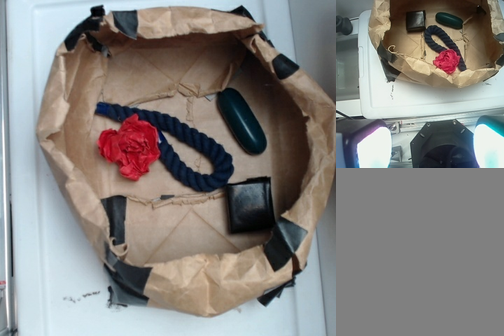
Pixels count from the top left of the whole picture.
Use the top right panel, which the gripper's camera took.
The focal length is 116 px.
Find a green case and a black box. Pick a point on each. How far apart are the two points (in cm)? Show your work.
Green case: pixel (448, 20), depth ≈ 27.4 cm
Black box: pixel (415, 20), depth ≈ 26.8 cm
Gap across the image ≈ 7.9 cm
Depth gap = 27.4 - 26.8 = 0.6 cm
Distance = sqrt(gap across the image^2 + depth gap^2) = sqrt(7.9^2 + 0.6^2) = 7.9 cm
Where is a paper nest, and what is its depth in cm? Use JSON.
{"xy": [410, 66], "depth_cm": 17.0}
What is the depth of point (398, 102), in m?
0.272
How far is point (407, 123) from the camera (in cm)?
26.9
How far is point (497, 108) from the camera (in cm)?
27.0
